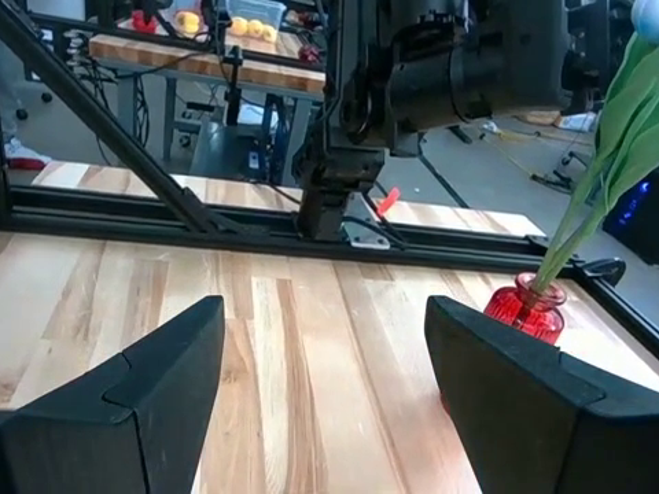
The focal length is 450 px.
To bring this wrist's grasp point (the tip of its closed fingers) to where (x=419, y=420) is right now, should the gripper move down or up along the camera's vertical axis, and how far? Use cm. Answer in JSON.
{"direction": "down", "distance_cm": 12.4}

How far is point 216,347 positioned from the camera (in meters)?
0.09

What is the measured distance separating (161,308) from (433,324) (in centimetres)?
35.6

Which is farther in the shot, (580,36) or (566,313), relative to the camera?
(566,313)

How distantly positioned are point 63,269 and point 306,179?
26.8 cm

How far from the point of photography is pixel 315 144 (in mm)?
472

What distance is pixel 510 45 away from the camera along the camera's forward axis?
28.1 cm

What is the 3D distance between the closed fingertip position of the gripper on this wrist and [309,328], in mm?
330

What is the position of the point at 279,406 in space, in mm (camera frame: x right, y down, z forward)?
(-40, 125, 349)

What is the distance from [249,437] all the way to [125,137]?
305mm

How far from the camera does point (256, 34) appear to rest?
5.878 feet

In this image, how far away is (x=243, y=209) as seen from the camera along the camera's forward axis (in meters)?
0.57

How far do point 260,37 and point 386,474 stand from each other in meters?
1.81

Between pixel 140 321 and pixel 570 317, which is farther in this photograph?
pixel 570 317

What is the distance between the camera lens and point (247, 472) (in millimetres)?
297

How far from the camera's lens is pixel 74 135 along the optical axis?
2563 mm

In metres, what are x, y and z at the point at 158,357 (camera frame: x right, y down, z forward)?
(-0.028, 0.018, 0.071)

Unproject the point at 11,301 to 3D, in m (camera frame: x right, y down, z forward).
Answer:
(-0.280, 0.048, 0.370)

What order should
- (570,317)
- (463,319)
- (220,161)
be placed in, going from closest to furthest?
(463,319), (570,317), (220,161)

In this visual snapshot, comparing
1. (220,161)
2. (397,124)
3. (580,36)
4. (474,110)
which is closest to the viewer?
(580,36)

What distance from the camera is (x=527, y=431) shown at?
72 mm

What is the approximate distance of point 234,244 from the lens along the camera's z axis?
0.51 m

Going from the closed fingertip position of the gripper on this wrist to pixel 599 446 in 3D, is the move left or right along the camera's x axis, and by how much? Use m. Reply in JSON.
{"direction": "right", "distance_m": 0.032}

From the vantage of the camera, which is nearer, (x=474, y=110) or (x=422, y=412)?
(x=474, y=110)

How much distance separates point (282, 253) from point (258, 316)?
115mm

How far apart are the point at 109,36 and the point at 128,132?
3.753 feet

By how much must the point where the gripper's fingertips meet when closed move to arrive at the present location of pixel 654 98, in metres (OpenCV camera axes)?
(0.167, -0.096, 0.135)
